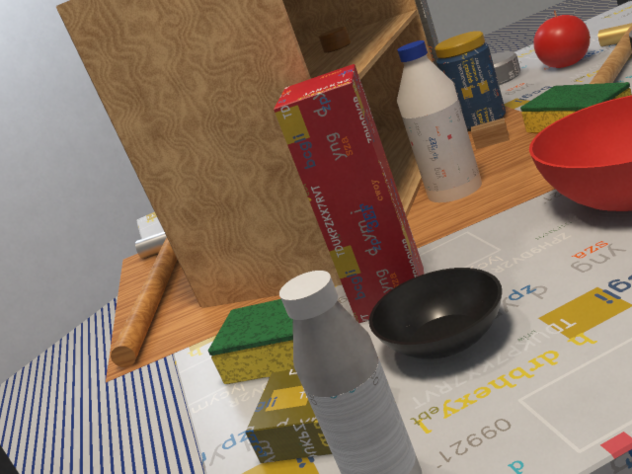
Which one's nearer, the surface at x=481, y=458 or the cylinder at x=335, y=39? The surface at x=481, y=458.
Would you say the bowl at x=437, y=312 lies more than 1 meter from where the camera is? No.
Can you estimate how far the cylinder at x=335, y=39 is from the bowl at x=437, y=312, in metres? 0.477 meters.
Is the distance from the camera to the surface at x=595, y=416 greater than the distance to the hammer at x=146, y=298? No.
